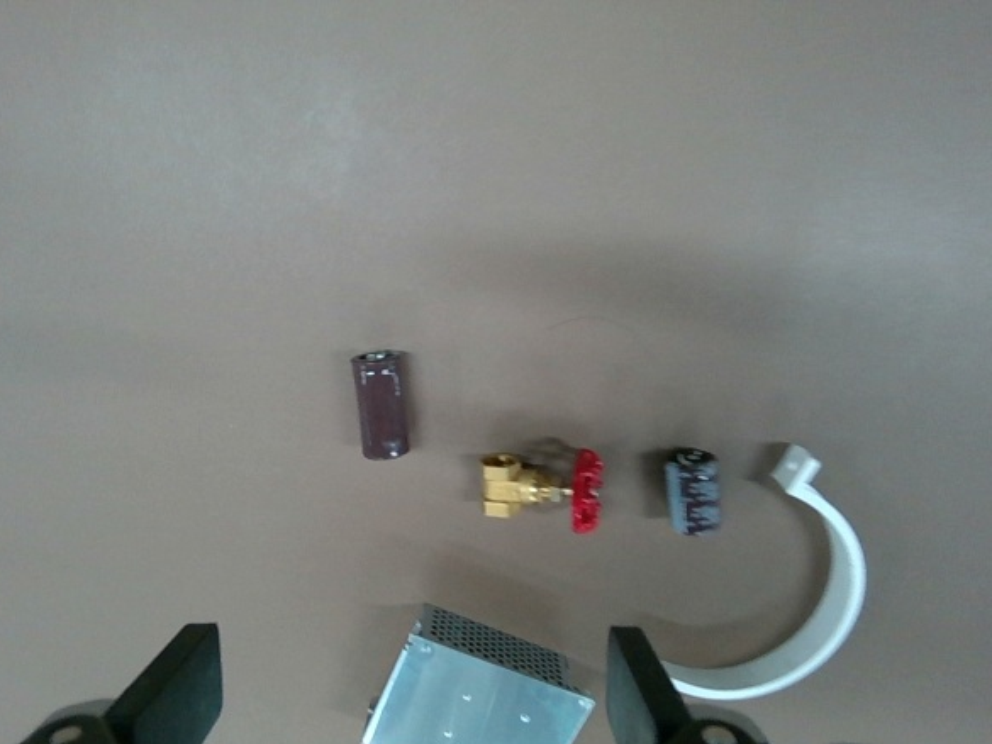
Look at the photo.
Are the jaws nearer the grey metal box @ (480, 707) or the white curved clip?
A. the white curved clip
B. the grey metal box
B
